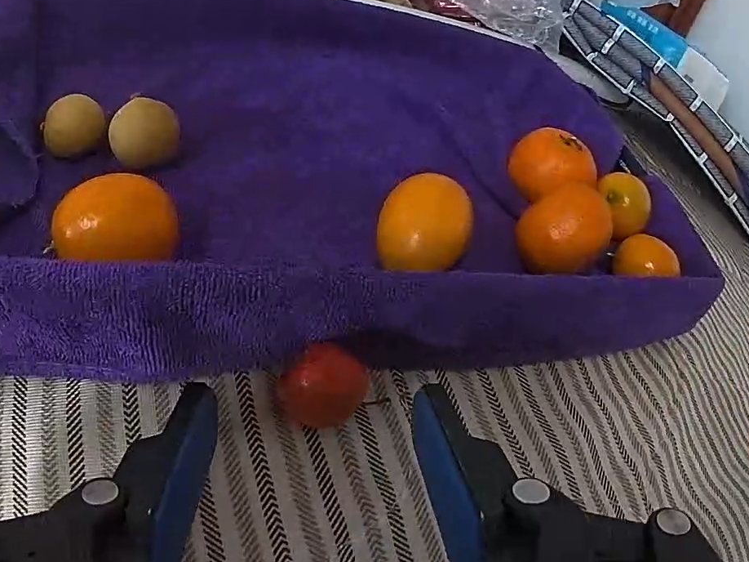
- How far apart are the yellow-green fruit at pixel (143, 129) and the small red fruit at pixel (320, 391) in real space, point to point (m)? Roughly is fine.
- 0.11 m
- Find the depth of the purple towel. Report lengths in m. Roughly is fine.
- 0.23 m
- In this picture, how far from the camera is the small red fruit at pixel (320, 391) (m)? Roughly is fine.
- 0.12 m
- Would a ruler show the small red fruit at pixel (320, 391) as wider than 0.04 m? Answer yes or no.
- no
